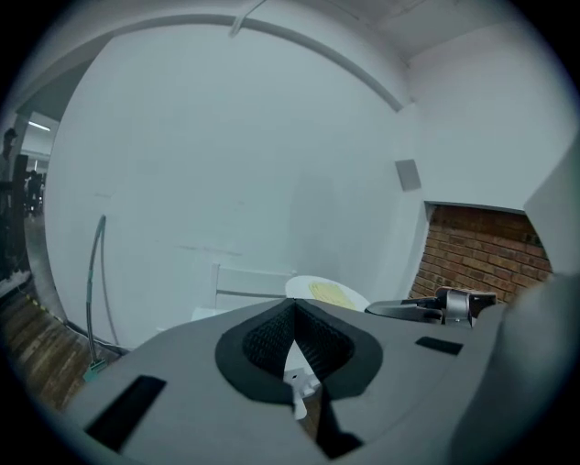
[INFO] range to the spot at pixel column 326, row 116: 53.5 centimeters
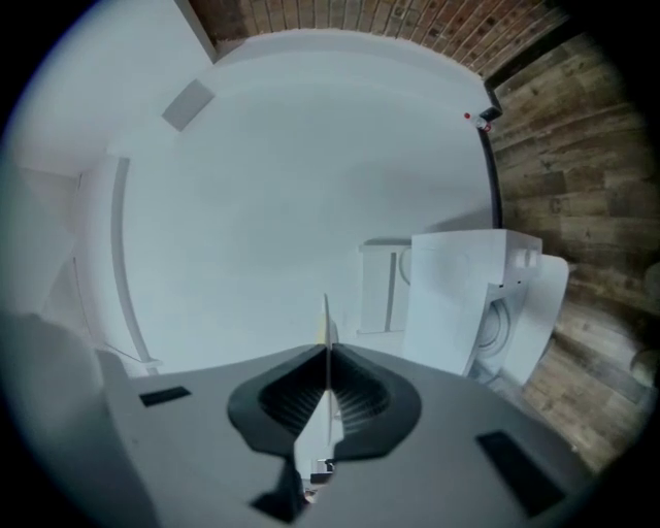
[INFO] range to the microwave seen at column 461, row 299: 27.7 centimeters
